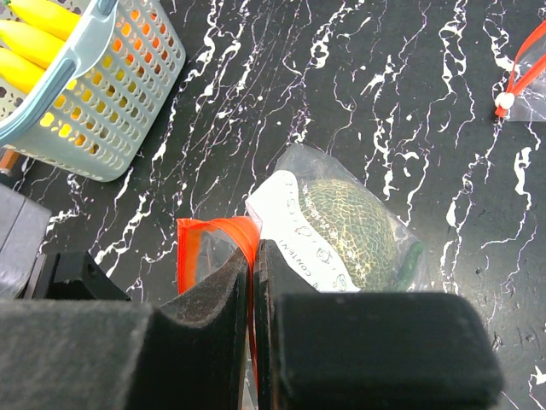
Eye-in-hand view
Tell me if the spot at (209, 305) is farther away than the spot at (235, 194). True or false?
False
The spot at (92, 344) vs the spot at (69, 290), which is nearer the lens? Tell me briefly.
Closer: the spot at (92, 344)
Find the distance between the spot at (396, 224) and the camera. Use cm. Tell me briefly.
Around 35.3 cm.
Can you tell how far the spot at (508, 130) is from the camera in cm? Tell me briefly.
35.4 cm from the camera.
Would the spot at (376, 176) be more than 90 cm from the camera in this shot? True or false?
False
